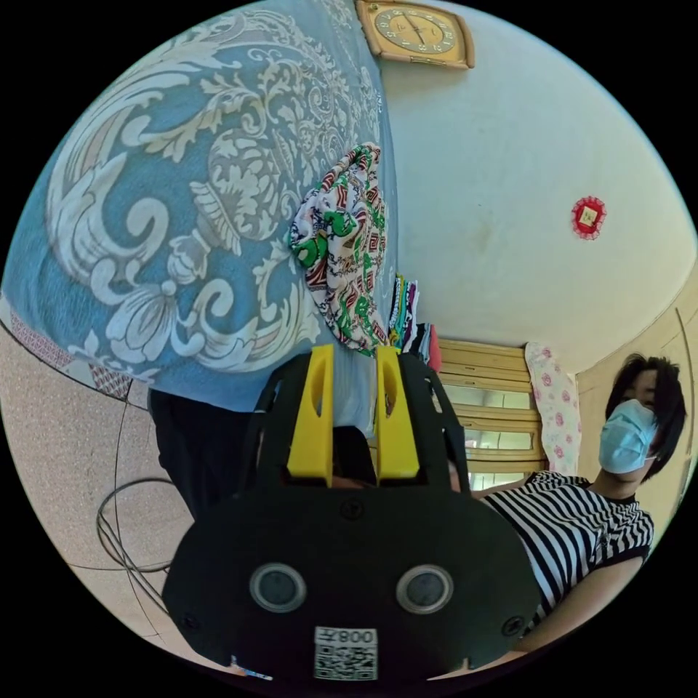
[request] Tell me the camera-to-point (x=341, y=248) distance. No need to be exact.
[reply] Point (x=341, y=248) sits about 0.18 m away.
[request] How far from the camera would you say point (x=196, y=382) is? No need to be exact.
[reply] I'd estimate 0.12 m.
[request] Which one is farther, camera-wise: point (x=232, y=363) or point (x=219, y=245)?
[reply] My answer is point (x=232, y=363).
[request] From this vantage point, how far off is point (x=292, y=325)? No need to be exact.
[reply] That's 0.18 m.
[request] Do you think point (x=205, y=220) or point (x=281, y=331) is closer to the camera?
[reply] The nearer one is point (x=205, y=220).
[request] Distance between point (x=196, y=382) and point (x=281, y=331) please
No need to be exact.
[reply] Best guess: 0.08 m.
